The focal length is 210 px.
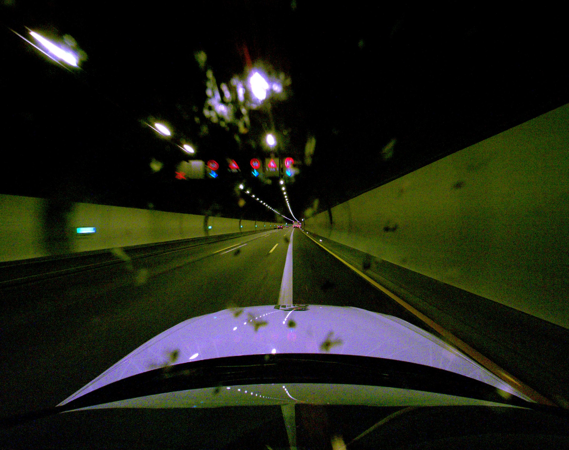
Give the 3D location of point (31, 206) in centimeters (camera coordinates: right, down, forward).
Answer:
(-1263, -85, 1047)

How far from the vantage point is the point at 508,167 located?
12.3 feet

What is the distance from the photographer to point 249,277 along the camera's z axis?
635 centimetres

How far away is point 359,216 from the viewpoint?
488 inches

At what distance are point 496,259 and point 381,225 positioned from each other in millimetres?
5353

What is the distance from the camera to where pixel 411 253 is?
6.60 m

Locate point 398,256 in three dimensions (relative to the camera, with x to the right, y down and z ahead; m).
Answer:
(3.80, 1.10, 7.32)

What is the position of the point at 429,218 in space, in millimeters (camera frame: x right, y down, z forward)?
(3969, -148, 5986)

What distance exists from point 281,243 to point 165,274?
38.1ft

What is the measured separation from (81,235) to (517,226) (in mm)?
19038

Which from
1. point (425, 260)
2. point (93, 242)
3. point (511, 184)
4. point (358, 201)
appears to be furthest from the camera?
point (93, 242)

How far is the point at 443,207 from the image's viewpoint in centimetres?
543

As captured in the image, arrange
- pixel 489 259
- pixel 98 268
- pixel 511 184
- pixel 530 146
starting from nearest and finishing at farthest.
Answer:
pixel 530 146 → pixel 511 184 → pixel 489 259 → pixel 98 268

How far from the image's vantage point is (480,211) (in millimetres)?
4369

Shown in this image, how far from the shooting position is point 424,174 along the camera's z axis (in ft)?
19.6

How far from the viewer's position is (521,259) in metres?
3.51

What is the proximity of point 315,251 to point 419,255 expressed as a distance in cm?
656

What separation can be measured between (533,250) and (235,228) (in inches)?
1844

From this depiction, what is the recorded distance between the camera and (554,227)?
3123 millimetres

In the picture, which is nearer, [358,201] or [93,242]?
[358,201]

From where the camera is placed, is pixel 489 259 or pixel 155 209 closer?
pixel 489 259

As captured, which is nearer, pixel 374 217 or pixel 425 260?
pixel 425 260

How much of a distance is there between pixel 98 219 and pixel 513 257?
1969 cm
